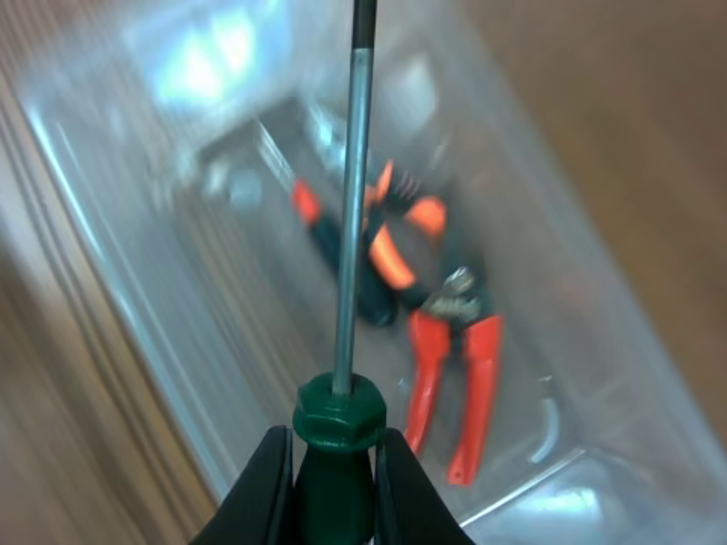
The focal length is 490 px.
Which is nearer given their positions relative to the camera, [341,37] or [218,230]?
[218,230]

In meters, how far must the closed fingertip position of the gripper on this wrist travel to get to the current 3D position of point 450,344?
0.20

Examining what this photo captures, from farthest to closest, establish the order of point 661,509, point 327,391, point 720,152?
point 720,152
point 661,509
point 327,391

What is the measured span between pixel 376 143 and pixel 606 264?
16.4cm

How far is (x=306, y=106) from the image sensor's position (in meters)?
0.32

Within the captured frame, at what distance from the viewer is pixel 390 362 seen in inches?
11.88

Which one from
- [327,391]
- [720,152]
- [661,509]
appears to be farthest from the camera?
[720,152]

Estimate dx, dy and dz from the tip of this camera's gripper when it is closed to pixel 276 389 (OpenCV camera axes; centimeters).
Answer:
(-4.7, 3.7, 20.1)

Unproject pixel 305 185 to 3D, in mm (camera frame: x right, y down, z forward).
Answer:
(-37, -55, 311)

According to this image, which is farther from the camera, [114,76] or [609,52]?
[609,52]

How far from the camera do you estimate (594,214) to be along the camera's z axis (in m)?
0.32

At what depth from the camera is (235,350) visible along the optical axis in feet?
0.97

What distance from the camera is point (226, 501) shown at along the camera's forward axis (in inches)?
2.50

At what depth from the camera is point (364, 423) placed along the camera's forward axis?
8.5 cm

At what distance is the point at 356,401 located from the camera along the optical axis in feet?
0.29

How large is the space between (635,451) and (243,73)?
0.34 metres

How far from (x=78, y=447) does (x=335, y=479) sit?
27.2 cm

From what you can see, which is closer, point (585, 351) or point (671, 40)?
point (585, 351)

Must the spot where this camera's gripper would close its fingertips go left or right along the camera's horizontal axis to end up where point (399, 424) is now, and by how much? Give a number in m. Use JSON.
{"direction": "right", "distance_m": 0.027}

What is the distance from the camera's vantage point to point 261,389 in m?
0.29

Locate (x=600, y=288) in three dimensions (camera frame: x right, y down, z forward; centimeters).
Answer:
(14.7, 1.0, 31.5)

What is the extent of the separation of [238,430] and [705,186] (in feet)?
1.09

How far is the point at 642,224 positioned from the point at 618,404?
4.50 inches

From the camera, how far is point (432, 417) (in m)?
0.29

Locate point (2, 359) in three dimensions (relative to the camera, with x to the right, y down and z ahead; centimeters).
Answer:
(-22.3, 5.4, 28.7)

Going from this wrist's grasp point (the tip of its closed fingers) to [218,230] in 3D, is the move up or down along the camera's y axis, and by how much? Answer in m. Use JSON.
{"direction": "up", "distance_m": 0.061}

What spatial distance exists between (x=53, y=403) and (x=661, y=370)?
37.2 centimetres
